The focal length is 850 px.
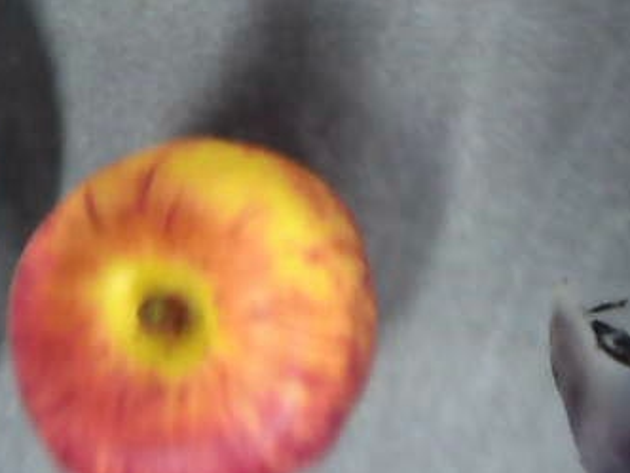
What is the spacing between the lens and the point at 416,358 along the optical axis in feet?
0.70

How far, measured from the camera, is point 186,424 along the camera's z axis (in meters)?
0.15

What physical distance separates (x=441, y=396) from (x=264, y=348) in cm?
7.7

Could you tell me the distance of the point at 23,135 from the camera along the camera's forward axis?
0.22 meters

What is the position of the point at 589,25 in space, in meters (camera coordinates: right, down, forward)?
(0.067, -0.051, 0.209)

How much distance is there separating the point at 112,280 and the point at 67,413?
0.082ft

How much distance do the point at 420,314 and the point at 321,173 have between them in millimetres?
42

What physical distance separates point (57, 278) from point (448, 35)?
0.11 m

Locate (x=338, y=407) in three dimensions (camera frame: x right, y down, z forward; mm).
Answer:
(4, 30, 156)

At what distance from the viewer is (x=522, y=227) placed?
0.21 metres

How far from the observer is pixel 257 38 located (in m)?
0.21

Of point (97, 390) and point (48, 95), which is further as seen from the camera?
point (48, 95)

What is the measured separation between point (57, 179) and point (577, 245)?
130mm

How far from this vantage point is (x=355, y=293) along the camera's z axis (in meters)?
0.16

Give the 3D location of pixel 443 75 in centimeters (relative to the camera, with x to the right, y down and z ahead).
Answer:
(3.2, -4.0, 21.1)

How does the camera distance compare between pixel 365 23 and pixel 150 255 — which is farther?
pixel 365 23

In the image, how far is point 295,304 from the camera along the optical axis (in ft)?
0.49

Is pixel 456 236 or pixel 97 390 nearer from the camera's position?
pixel 97 390

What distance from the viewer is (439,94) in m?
0.21

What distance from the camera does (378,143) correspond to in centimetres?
21.2

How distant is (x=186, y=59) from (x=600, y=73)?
10.2 centimetres
